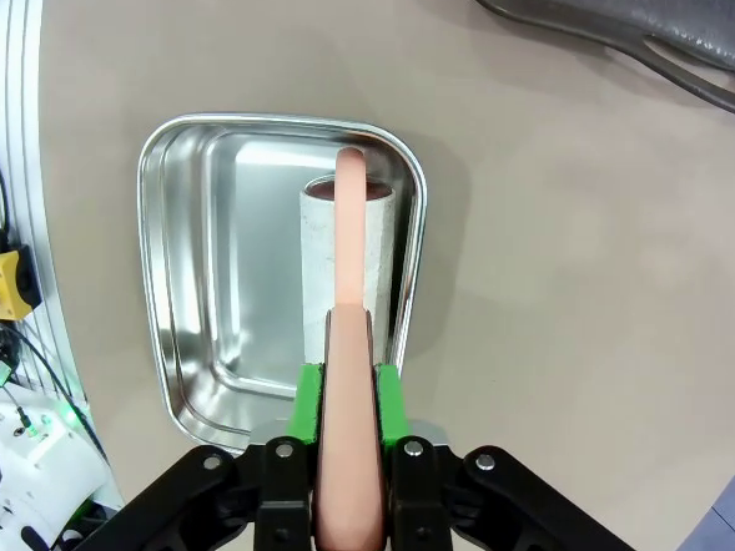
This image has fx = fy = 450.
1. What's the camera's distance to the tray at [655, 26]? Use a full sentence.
In camera coordinates, the tray at [655, 26] has a depth of 17.7 centimetres.
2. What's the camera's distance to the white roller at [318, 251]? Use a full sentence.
In camera coordinates, the white roller at [318, 251] has a depth of 18.8 centimetres.
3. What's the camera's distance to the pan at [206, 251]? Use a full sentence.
In camera coordinates, the pan at [206, 251] has a depth of 24.7 centimetres.
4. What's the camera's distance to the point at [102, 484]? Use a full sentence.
In camera coordinates, the point at [102, 484] has a depth of 56.0 centimetres.
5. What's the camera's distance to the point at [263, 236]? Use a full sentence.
In camera coordinates, the point at [263, 236] has a depth of 24.7 centimetres.
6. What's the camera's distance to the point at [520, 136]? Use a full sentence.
In camera coordinates, the point at [520, 136] has a depth of 21.5 centimetres.
